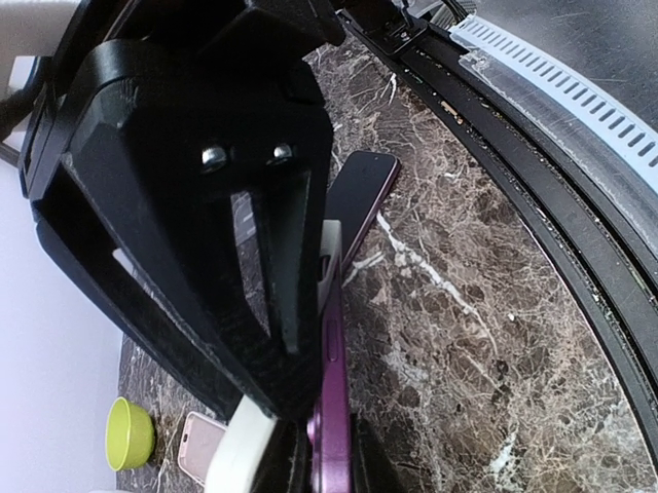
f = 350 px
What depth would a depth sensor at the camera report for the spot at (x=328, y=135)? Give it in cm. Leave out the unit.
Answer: 9.8
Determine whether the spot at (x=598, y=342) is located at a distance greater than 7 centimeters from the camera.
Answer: yes
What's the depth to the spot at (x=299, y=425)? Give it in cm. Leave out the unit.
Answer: 8.2
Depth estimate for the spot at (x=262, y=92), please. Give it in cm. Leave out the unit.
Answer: 8.1
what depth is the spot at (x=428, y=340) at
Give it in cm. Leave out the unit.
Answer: 23.5
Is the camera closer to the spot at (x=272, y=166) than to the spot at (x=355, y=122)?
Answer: yes
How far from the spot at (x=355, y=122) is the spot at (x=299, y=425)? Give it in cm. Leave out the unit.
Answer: 37.5
